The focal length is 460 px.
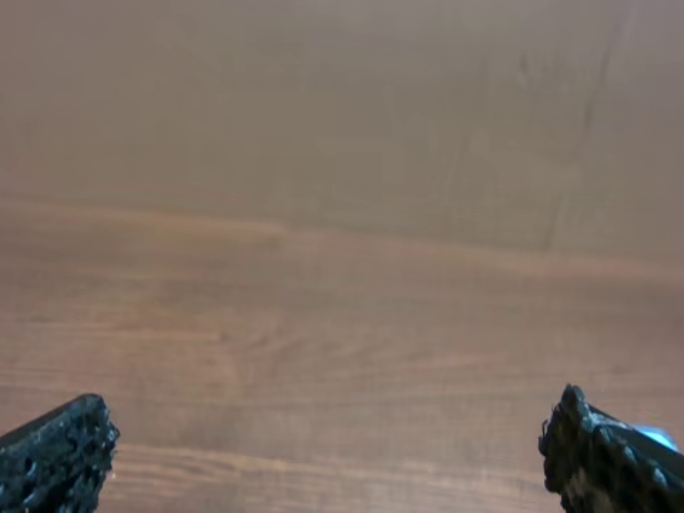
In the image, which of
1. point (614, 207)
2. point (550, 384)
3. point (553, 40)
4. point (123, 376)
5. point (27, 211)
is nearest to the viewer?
point (123, 376)

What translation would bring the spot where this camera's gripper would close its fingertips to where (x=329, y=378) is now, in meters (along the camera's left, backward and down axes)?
(0.008, -0.273, 0.063)

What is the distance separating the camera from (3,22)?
525mm

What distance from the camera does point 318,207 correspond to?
0.626 metres

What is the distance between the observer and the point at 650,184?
61.5cm

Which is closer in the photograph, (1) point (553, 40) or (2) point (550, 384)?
(2) point (550, 384)

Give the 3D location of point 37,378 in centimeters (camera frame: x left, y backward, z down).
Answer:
(22.3, -33.4, 8.9)

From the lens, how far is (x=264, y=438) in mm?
310

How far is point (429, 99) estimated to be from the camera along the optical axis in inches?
22.28

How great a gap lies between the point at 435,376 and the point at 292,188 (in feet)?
1.086

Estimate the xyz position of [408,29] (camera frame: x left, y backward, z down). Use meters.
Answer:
(-0.076, -0.532, -0.262)

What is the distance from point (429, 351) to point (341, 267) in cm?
16.2

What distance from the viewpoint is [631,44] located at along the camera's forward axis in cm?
53.9

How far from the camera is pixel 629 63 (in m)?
0.549

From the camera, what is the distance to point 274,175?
0.607m

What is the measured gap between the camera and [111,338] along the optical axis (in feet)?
1.249

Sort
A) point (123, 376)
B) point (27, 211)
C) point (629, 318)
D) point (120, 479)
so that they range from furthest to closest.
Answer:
point (27, 211) → point (629, 318) → point (123, 376) → point (120, 479)

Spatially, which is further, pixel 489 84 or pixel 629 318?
pixel 489 84

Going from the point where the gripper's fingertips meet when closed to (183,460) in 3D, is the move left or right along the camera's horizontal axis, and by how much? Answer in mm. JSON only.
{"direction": "left", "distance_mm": 98}

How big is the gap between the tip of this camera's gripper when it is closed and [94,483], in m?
0.048

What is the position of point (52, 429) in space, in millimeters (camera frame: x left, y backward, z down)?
(49, -76, 29)

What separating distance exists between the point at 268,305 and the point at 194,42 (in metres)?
0.326

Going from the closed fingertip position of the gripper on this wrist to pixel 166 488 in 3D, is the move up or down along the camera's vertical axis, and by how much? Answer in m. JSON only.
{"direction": "down", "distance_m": 0.103}

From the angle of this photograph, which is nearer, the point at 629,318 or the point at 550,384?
the point at 550,384

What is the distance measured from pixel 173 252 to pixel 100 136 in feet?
0.654

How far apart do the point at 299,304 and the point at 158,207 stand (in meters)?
0.290

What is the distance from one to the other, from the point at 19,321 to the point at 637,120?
709 mm
